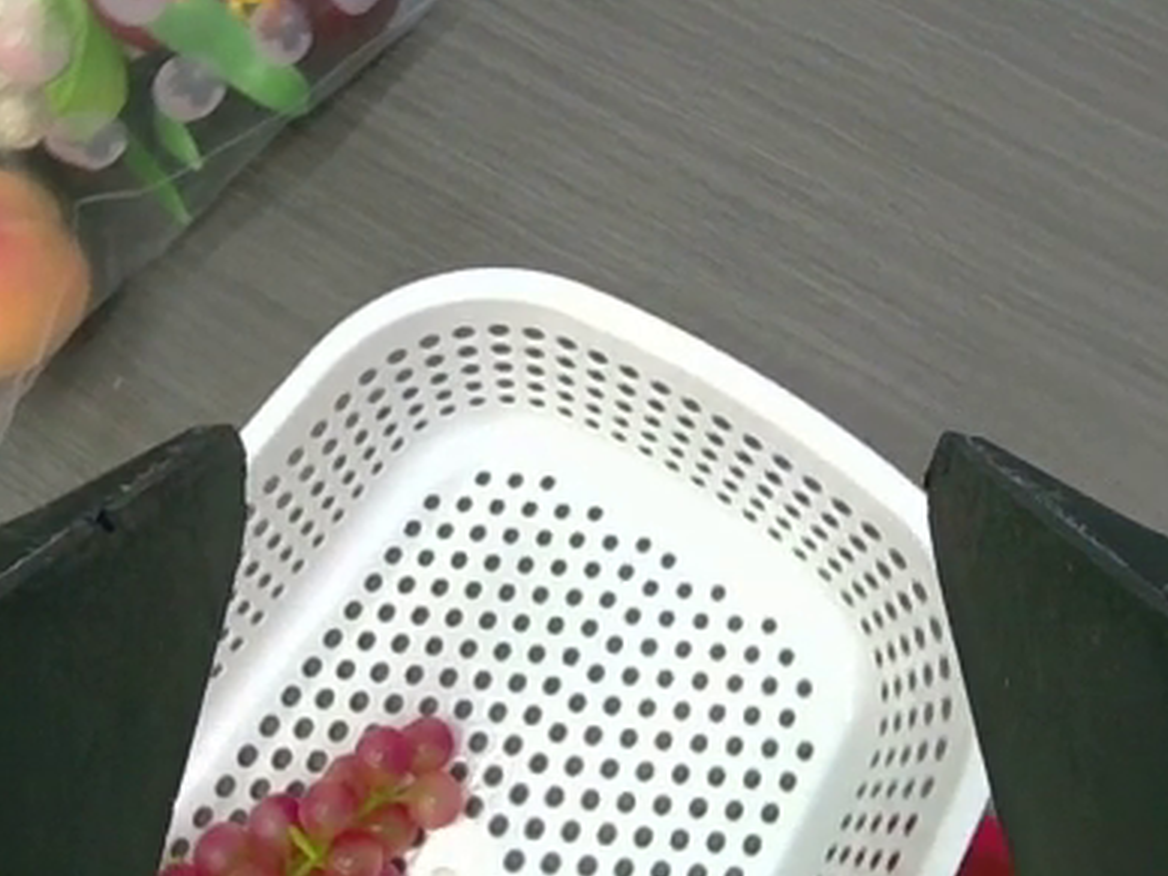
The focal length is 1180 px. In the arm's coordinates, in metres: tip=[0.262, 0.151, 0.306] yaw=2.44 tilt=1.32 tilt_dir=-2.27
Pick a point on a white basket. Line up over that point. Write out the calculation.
White basket: pixel (549, 525)
Where the gripper would land: (589, 725)
Gap right in the image ≈ -0.015 m
Gap up in the image ≈ 0.071 m
Image right, in the arm's axes = (cos(yaw), sin(yaw)) = (cos(2.44), sin(2.44)) = (-0.764, 0.645)
Image up, in the arm's axes = (-sin(yaw), cos(yaw)) = (-0.645, -0.764)
Move = gap right × image right + gap up × image up = -0.015 × (-0.764, 0.645) + 0.071 × (-0.645, -0.764) = (-0.034, -0.064) m
Goal = tip + move = (0.262, 0.151) + (-0.034, -0.064) = (0.228, 0.087) m
Distance to move = √((-0.034)² + (-0.064)²) = 0.072 m
Lined up before the move (within 0.02 m)? 0.072 ≥ 0.02, so no
